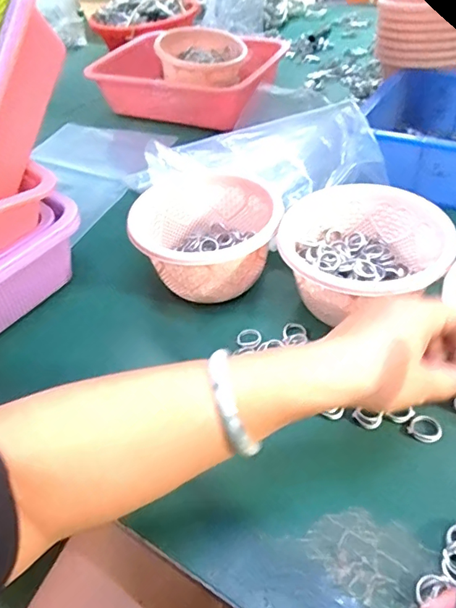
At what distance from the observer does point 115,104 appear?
83.5 centimetres

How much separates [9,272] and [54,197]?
0.102 metres

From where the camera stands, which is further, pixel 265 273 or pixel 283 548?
pixel 265 273

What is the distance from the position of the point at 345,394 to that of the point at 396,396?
30 millimetres

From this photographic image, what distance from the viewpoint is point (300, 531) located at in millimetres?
334

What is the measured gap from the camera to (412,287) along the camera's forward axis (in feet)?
1.250

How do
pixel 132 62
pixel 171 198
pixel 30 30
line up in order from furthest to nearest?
pixel 132 62 → pixel 171 198 → pixel 30 30

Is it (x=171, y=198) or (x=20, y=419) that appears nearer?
(x=20, y=419)

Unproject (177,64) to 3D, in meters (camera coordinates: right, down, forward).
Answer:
(-0.083, -0.388, 0.782)

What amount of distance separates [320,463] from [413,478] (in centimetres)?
6.7

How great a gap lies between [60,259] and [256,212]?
0.212 metres

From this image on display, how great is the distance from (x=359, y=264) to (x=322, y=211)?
0.079m

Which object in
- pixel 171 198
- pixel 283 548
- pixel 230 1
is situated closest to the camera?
pixel 283 548

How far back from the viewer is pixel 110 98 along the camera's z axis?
0.829 m

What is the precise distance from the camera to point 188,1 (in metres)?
1.024

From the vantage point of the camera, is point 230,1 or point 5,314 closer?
point 5,314

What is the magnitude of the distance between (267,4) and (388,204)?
833 mm

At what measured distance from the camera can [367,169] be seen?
55.5cm

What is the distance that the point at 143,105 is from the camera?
827 mm

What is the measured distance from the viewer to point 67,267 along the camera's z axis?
0.522m

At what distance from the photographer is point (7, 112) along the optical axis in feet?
1.340

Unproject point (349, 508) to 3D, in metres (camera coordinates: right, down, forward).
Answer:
(0.086, 0.145, 0.342)

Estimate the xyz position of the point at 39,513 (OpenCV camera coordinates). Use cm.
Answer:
(-10.1, 11.3, 26.0)
